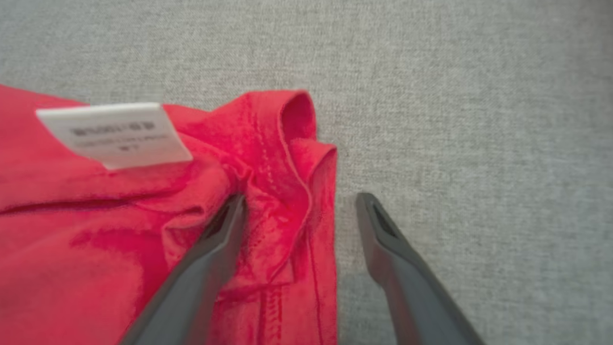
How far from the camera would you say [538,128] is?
10.0cm

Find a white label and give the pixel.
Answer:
(114,133)

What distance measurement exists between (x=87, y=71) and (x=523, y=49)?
197 mm

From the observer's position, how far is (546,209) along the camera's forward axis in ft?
0.303

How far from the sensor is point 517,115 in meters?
0.103

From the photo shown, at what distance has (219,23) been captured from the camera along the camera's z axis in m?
0.134

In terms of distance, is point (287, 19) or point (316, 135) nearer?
point (316, 135)

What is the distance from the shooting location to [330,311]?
0.090 meters

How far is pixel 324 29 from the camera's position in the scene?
0.125m

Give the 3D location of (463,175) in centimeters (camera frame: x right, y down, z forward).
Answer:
(5.4, 0.1, 9.9)

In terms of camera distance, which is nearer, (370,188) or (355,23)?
(370,188)

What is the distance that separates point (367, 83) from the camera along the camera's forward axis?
0.114 metres

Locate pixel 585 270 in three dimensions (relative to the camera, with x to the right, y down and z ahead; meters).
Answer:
(0.086, 0.030, 0.087)

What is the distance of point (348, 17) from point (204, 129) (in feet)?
0.264

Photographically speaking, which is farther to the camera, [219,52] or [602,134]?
[219,52]

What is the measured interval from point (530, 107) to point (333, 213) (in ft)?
0.264

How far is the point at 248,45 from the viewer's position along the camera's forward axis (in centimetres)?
12.7

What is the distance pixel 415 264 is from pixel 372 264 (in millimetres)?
14
